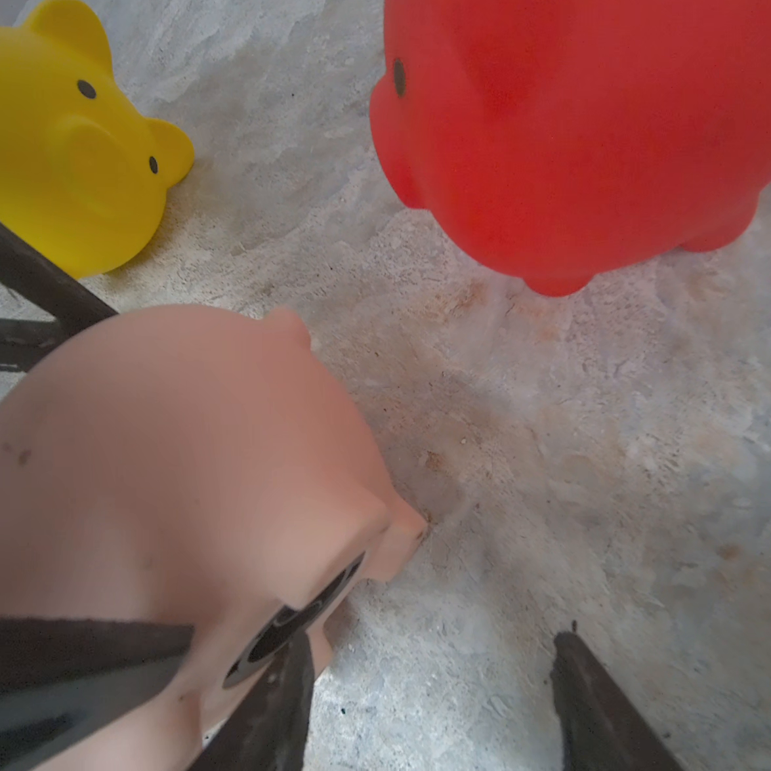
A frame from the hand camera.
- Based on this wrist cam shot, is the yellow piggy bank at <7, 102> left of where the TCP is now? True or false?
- true
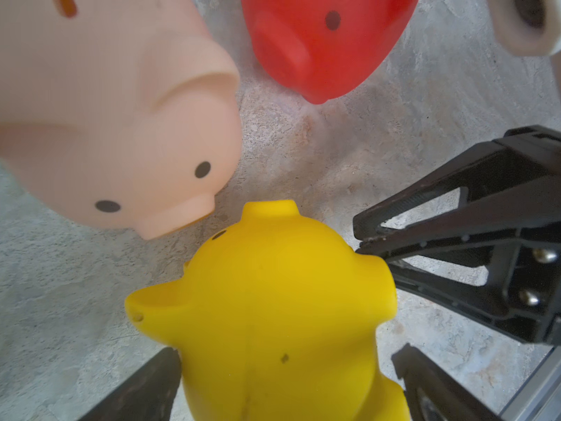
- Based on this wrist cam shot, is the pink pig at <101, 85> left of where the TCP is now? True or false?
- true
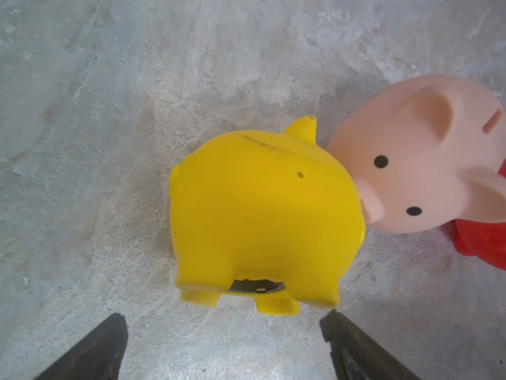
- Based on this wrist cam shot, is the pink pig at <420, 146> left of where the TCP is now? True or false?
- false
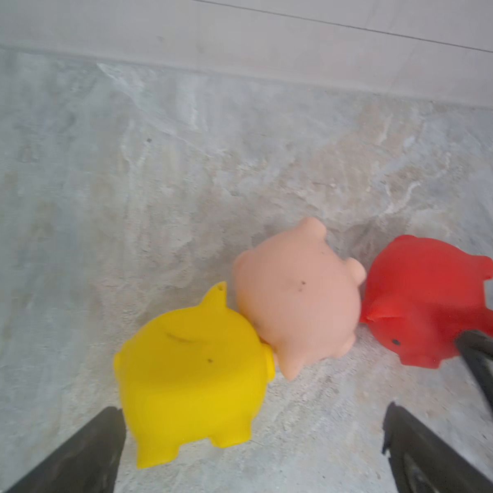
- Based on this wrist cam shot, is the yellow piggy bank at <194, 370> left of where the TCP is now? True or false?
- true
